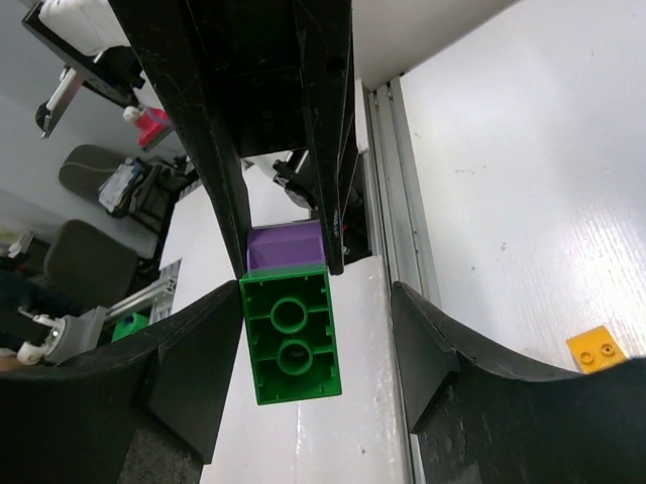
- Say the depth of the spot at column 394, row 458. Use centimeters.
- 40.0 cm
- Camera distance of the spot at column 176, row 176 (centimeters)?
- 288.6 cm
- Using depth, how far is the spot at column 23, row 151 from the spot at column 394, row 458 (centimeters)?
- 277.7 cm
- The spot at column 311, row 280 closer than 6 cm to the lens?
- No
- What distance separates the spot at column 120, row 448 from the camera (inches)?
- 2.6 in
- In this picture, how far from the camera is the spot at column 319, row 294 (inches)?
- 5.8 in
